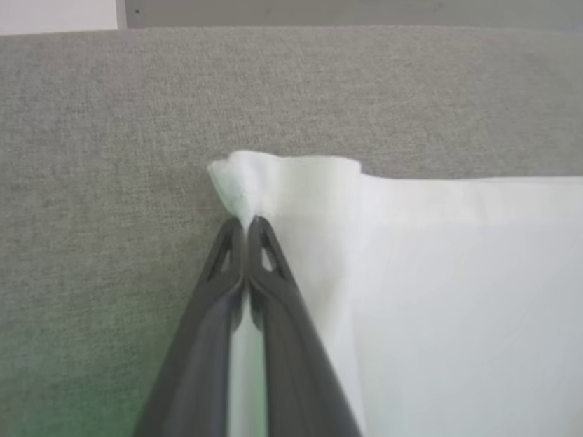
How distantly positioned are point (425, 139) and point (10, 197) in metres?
0.168

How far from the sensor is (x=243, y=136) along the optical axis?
134mm

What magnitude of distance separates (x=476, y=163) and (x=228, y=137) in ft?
0.370

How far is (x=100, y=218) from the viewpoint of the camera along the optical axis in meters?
0.109

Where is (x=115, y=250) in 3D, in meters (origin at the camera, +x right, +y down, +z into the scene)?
(-0.059, 0.011, 0.108)

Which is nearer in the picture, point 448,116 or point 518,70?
point 448,116

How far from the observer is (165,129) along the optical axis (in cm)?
12.5

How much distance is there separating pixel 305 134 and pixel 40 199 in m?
0.103

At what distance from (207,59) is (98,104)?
50 mm

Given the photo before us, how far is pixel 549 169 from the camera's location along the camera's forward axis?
179 millimetres

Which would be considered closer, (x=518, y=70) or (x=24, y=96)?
(x=24, y=96)

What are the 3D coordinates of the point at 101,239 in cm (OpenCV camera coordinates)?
(-6.4, 0.7, 10.8)

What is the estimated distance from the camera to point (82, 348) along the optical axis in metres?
0.099

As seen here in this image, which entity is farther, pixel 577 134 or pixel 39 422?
pixel 577 134

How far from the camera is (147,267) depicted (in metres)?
0.110

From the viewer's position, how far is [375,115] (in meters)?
0.159

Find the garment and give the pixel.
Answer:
(277, 174)

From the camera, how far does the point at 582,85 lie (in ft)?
0.686
